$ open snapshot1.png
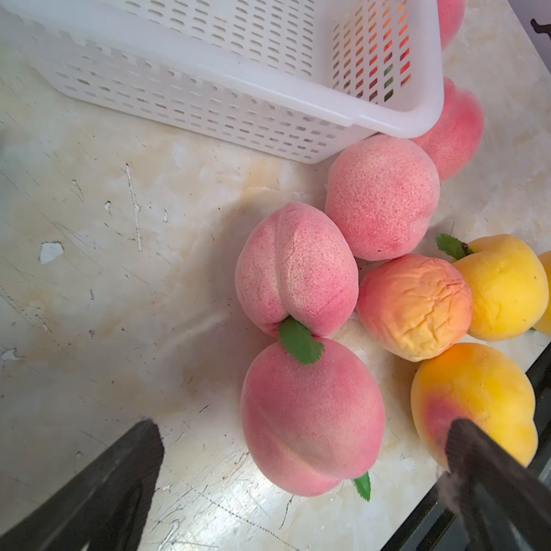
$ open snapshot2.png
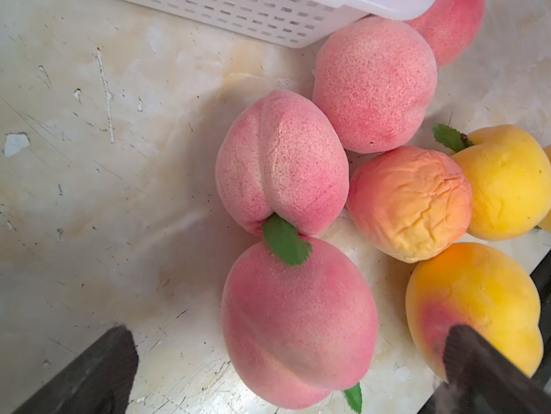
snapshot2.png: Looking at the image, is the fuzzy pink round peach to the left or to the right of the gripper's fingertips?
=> Right
